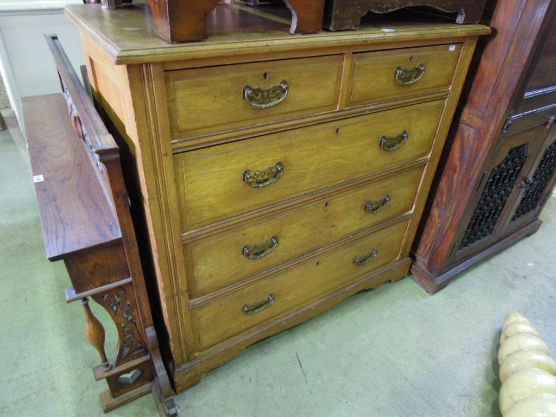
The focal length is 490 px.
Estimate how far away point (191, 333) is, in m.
1.616
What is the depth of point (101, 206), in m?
1.474
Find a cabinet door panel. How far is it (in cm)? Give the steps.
Position in the image: (497, 191)
Edges: (457, 260), (531, 130)
Span in the image = sqrt((531 - 457)**2 + (260 - 130)**2) = 150 px
True span ~ 64.2 cm
Depth = focal length * true span / span in the image = 490 * 64.2 / 150 = 209.7 cm
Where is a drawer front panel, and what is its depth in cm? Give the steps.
Position in the image: (298, 162)
Edges: (178, 195), (436, 124)
Span in the image = sqrt((436 - 178)**2 + (195 - 124)**2) = 268 px
True span ~ 80.6 cm
Depth = focal length * true span / span in the image = 490 * 80.6 / 268 = 147.4 cm
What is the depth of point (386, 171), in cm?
176.3
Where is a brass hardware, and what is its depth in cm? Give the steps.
Position in the image: (266, 95)
Edges: (244, 99), (289, 91)
Span in the image = sqrt((289 - 244)**2 + (99 - 91)**2) = 46 px
True span ~ 12.2 cm
Depth = focal length * true span / span in the image = 490 * 12.2 / 46 = 130.0 cm
